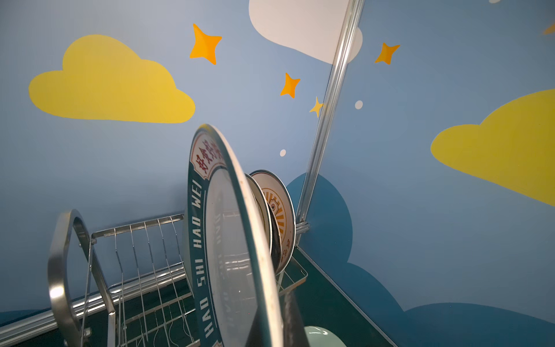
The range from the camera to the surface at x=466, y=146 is 43.9 centimeters.
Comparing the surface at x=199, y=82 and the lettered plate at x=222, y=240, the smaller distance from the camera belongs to the lettered plate at x=222, y=240.
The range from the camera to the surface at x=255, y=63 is 47.1 centimeters.
